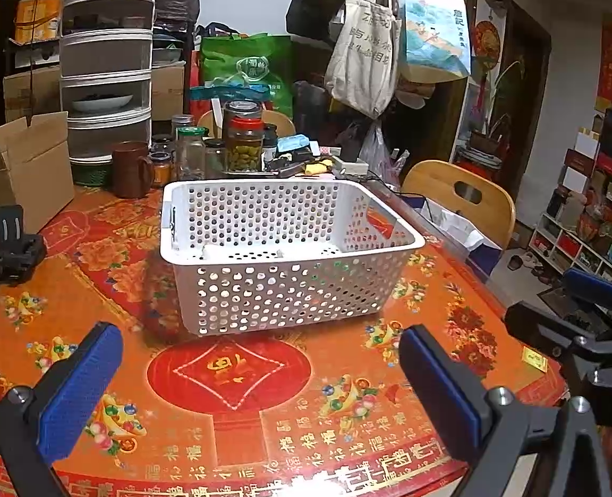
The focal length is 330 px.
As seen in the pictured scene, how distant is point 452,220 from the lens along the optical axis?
901 mm

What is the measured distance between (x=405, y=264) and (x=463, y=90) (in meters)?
2.257

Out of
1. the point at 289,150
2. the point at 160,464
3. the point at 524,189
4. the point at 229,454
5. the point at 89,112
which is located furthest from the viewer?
the point at 524,189

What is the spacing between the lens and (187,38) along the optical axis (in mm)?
963

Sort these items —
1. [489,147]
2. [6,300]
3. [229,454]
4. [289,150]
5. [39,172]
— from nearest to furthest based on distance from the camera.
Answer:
[229,454] → [6,300] → [39,172] → [289,150] → [489,147]

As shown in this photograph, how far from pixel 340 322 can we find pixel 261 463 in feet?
0.729

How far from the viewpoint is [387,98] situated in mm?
999

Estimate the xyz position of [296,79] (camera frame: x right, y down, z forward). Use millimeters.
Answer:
(-24, -760, 1343)

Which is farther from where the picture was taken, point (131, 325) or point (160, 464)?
point (131, 325)

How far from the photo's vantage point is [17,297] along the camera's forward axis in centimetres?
32.9

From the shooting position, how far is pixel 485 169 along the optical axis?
204.7 centimetres

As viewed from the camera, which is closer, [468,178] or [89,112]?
[89,112]

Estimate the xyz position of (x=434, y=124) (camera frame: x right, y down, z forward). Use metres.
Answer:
(0.588, -0.537, 1.308)

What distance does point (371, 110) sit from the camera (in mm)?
1020

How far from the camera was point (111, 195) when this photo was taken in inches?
24.98

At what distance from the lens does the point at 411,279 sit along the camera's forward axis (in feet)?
1.798

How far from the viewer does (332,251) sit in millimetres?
563

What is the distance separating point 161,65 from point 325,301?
1027mm

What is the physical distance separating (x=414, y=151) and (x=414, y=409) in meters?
1.184

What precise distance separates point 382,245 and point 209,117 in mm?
961

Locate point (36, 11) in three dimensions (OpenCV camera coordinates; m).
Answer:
(-0.970, -0.890, 0.647)

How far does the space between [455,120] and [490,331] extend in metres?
2.165
